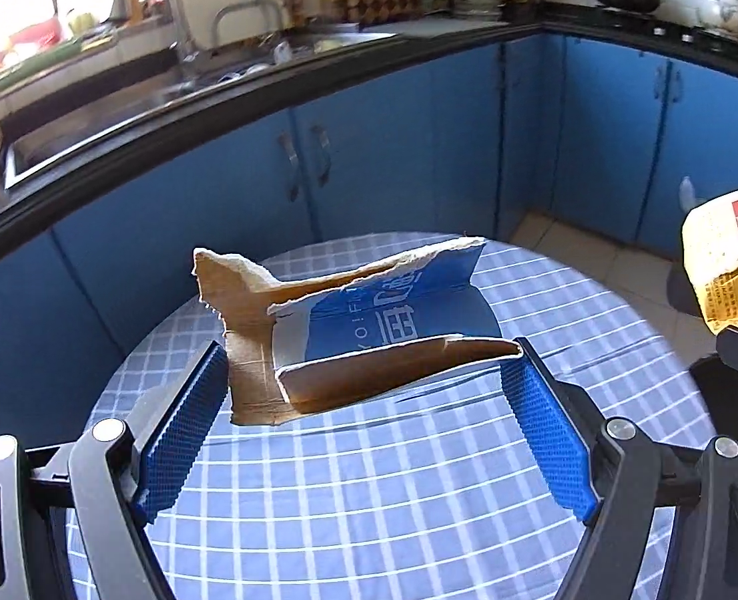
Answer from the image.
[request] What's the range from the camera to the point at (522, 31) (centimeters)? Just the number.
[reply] 98.2
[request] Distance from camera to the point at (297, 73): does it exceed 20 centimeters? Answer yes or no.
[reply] yes
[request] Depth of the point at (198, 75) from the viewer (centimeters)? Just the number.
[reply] 77.7
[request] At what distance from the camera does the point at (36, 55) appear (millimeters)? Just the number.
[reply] 470
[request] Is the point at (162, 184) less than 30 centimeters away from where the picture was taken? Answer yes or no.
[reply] no
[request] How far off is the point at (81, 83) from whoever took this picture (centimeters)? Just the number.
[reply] 66.4
